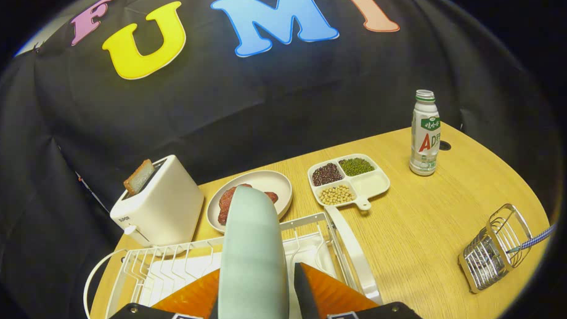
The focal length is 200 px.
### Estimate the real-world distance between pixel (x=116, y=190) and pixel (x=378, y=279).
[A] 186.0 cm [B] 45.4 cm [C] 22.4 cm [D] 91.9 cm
[D] 91.9 cm

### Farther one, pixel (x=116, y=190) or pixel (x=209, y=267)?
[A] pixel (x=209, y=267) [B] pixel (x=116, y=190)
[B] pixel (x=116, y=190)

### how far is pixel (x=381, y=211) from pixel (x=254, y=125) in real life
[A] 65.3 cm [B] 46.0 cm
[B] 46.0 cm

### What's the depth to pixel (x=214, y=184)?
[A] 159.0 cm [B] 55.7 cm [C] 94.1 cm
[B] 55.7 cm

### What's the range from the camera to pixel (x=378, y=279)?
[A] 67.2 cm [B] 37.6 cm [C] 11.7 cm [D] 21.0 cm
[D] 21.0 cm

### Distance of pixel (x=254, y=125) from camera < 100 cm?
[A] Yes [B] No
[A] Yes

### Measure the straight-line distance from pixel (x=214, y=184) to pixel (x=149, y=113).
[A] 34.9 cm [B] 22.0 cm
[A] 34.9 cm

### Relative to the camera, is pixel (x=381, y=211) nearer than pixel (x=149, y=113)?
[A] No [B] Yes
[B] Yes

